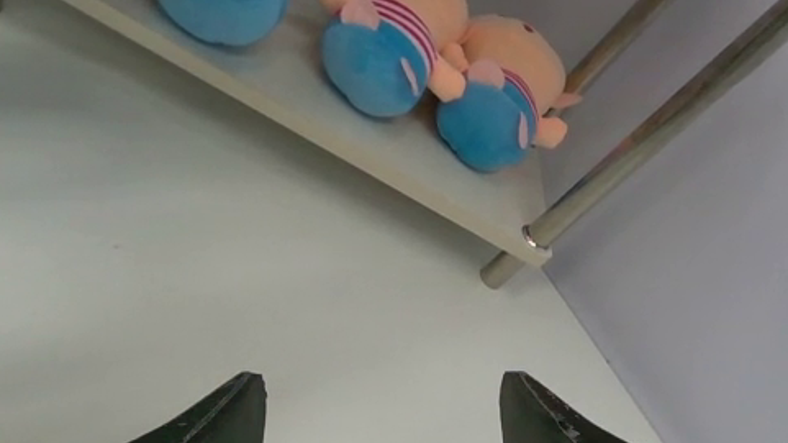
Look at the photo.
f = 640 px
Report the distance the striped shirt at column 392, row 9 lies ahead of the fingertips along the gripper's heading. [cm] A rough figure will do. 42 centimeters ahead.
